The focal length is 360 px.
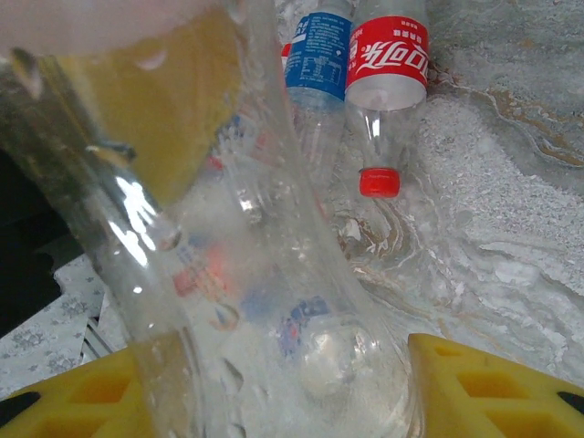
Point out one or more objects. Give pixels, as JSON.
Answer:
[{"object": "clear bottle", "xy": [275, 275]}]

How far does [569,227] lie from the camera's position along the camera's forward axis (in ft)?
0.71

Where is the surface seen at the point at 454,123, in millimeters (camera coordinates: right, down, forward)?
(125, -74, 274)

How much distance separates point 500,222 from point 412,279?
7.5 centimetres

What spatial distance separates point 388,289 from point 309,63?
204 millimetres

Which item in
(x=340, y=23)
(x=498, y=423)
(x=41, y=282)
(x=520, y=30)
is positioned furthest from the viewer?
(x=340, y=23)

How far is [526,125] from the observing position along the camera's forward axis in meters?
0.24

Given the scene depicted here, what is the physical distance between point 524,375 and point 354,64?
0.25m

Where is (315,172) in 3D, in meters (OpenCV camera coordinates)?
(0.022, -0.047, 0.364)

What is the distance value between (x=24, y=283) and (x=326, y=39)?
0.29 metres

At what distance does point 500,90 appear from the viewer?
254 millimetres

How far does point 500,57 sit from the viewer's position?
0.846 ft

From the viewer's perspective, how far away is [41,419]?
0.06 meters

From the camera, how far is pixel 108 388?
7.1 centimetres

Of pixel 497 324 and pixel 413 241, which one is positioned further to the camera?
pixel 413 241

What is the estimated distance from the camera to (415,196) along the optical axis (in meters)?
0.29

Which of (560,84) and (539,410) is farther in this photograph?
(560,84)

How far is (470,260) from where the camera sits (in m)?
0.25
